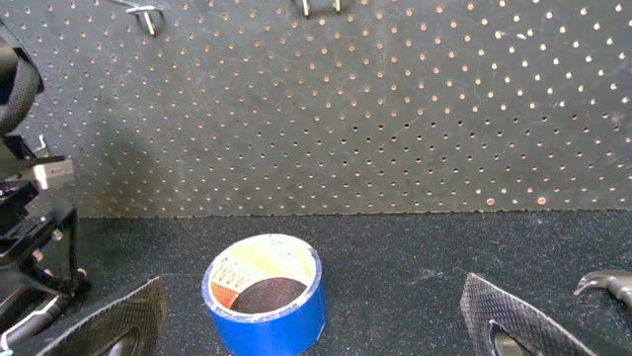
**How much do the fingers need to go left or right to get in line with the blue tape roll near column 281, row 331 in centimetres? Answer in JSON. Use signs: + is right.**
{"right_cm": -2.4}

**how far is the hand from the pegboard near column 398, row 105 at the finger tips
I need it in centimetres. Answer in JSON.**
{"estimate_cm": 25.1}

**How far ahead of the fingertips, in the direction they point, is the blue tape roll near column 281, row 331 in centimetres? Answer in JSON.**
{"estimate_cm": 7.0}

**I'd like to know the vertical offset, gripper frame, from my fingers' line to the blue tape roll near column 281, row 331. I need it in centimetres. Answer in JSON. Positive means up.**
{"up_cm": -11.9}

